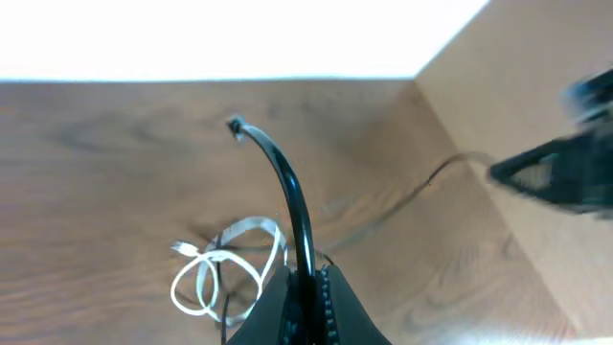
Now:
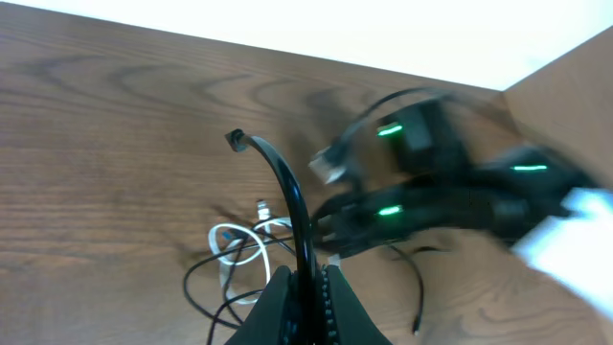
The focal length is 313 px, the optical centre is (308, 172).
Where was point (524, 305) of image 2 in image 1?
[469, 280]
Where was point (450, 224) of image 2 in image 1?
moved
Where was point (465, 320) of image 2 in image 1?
[415, 313]
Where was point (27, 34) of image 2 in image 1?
out of view
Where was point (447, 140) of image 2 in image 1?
moved
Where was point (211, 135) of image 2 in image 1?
[95, 188]
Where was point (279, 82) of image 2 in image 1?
[172, 114]
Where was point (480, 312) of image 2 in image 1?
[428, 300]
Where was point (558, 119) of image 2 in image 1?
[464, 95]
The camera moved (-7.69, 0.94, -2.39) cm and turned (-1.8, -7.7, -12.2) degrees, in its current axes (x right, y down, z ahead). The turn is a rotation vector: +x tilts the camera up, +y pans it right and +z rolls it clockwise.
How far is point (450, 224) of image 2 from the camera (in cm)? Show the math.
Match in image 1: it moved, so can't triangulate
Estimated depth: about 26.7 cm
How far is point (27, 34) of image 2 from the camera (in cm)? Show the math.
Match in image 1: out of view, so can't triangulate
Estimated depth: about 40.9 cm
